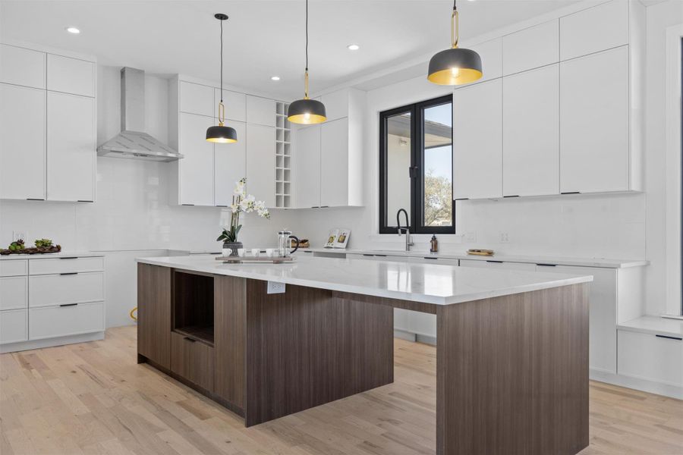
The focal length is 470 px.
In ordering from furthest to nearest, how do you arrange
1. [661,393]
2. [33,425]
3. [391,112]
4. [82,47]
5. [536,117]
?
[391,112] > [82,47] > [536,117] > [661,393] > [33,425]

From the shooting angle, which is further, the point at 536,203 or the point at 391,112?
the point at 391,112

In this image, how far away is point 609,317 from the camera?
339cm

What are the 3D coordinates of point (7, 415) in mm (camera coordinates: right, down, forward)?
(-2002, 1128, 2818)

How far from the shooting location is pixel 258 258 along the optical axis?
329 centimetres

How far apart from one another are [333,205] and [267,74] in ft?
5.86

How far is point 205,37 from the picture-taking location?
4531 mm

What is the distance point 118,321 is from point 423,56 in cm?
456

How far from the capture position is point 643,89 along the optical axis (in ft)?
12.1

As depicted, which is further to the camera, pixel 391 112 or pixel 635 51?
pixel 391 112

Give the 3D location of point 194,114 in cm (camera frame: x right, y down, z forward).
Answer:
(-178, -137, 570)

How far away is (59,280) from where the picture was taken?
178 inches

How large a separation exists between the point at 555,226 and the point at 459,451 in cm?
294

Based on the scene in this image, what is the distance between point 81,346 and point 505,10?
4.94 meters

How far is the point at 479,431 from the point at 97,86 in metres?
5.36

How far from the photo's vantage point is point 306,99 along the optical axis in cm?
313

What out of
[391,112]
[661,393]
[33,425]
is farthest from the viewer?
[391,112]

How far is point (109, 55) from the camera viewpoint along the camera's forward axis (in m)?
5.00

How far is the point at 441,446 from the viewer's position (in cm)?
170

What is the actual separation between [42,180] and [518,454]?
15.8 ft

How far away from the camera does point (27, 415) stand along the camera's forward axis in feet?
9.21

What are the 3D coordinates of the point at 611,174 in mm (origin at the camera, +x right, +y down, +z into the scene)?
(2059, -408, 3582)
